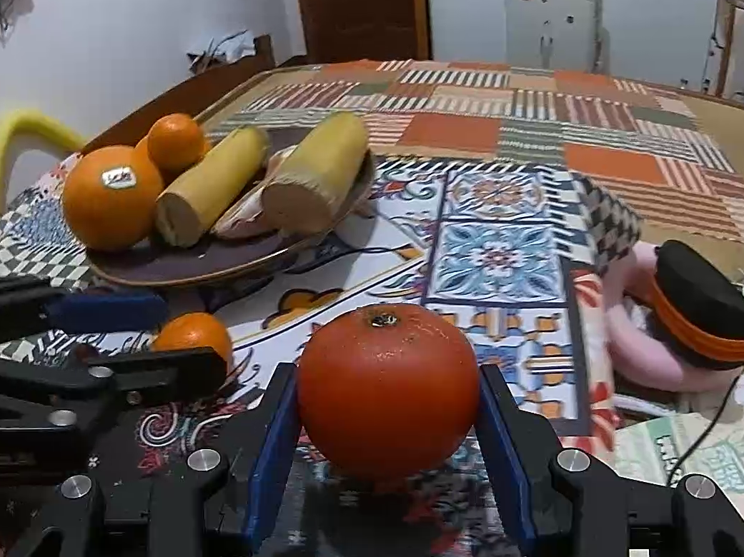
### Pick the nearer of the orange at x=112, y=187 and the red tomato.
A) the red tomato
B) the orange
A) the red tomato

### Not the length, the width: how wide is the red tomato?
A) 2 cm
B) 8 cm
C) 15 cm
D) 5 cm
D) 5 cm

### From where this photo was taken, how far away is the dark brown plate?
A) 23 cm
B) 11 cm
A) 23 cm

